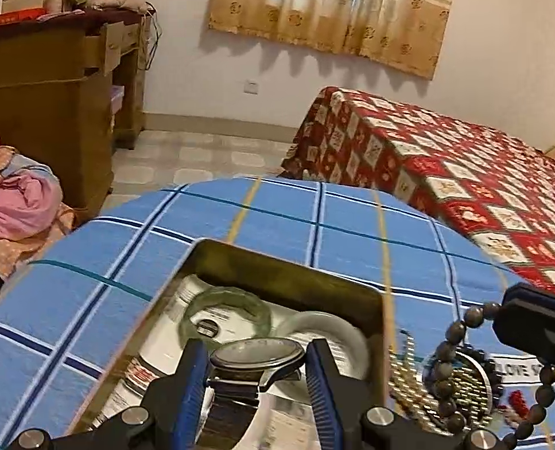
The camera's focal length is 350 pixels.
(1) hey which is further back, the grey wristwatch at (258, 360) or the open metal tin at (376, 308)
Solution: The open metal tin
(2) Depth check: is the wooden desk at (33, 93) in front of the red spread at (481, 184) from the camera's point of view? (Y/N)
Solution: N
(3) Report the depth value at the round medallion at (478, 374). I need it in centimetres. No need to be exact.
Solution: 23 centimetres
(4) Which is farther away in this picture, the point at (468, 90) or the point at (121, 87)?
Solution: The point at (468, 90)
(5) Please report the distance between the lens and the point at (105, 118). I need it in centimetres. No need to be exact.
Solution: 119 centimetres
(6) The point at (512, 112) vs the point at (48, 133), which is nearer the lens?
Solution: The point at (48, 133)
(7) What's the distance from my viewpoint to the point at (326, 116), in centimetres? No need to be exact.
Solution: 131 centimetres
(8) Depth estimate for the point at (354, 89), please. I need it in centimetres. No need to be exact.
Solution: 222 centimetres
